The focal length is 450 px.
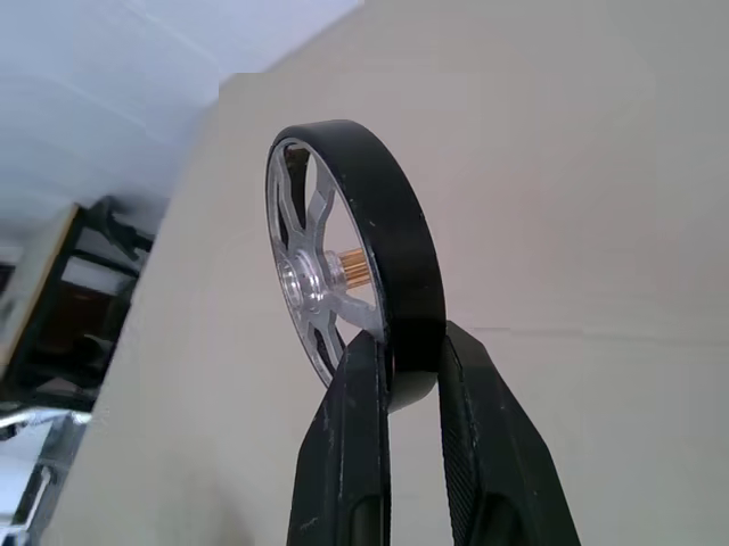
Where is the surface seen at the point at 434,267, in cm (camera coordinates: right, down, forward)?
(1.4, -0.1, 8.5)

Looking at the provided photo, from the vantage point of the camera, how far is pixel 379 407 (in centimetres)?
7.1

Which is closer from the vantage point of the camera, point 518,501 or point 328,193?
point 518,501

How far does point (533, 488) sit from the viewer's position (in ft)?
0.20

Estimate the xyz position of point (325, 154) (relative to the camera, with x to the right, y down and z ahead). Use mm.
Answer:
(-7, -25, 93)

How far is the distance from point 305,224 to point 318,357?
42 millimetres

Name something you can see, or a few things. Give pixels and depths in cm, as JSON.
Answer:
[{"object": "rotor", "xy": [342, 262], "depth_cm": 12.7}]

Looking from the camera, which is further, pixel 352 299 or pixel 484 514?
pixel 352 299

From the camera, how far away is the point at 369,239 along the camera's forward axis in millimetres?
83

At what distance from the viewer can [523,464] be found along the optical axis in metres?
0.07

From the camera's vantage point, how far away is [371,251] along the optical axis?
0.08 m

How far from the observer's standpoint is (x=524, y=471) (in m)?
0.06

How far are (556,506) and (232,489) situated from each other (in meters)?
0.34

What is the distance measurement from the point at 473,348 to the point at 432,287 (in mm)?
14

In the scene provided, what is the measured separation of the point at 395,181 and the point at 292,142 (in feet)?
0.12

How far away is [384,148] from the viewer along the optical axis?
0.309 ft

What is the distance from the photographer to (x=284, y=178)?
125 mm
